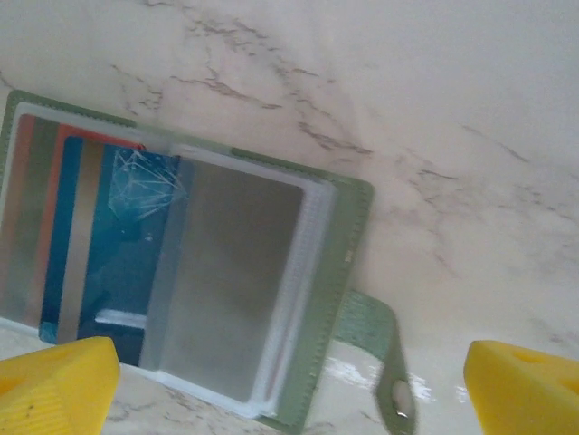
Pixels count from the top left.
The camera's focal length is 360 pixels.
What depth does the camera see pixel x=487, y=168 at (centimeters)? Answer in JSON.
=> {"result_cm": 12.7}
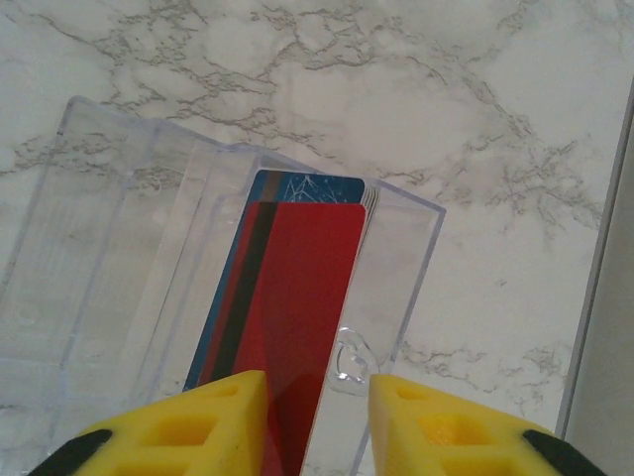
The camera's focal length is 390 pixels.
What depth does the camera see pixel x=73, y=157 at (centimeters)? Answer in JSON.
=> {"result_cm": 14.8}
